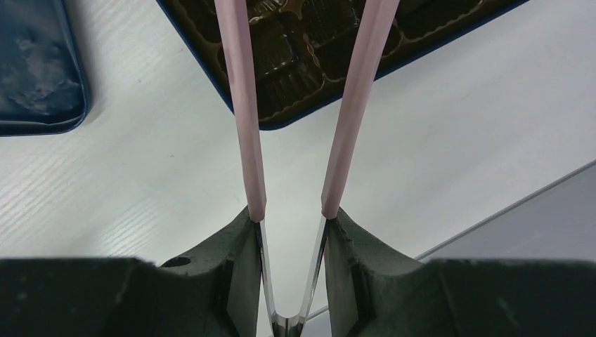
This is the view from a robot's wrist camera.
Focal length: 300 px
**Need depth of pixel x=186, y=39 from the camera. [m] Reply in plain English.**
The distance from the camera to pixel x=186, y=39 is 0.12 m.

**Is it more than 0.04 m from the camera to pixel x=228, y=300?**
Yes.

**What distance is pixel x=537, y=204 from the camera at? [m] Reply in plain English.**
The estimated depth of pixel x=537, y=204 from the camera is 0.35 m.

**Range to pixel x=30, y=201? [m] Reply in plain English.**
The picture puts pixel x=30, y=201 at a depth of 0.22 m.

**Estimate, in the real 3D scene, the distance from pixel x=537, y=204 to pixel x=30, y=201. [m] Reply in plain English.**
A string stretched from pixel x=537, y=204 to pixel x=30, y=201 would measure 0.49 m.

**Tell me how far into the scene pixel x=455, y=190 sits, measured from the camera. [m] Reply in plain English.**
In camera coordinates, pixel x=455, y=190 has a depth of 0.30 m.

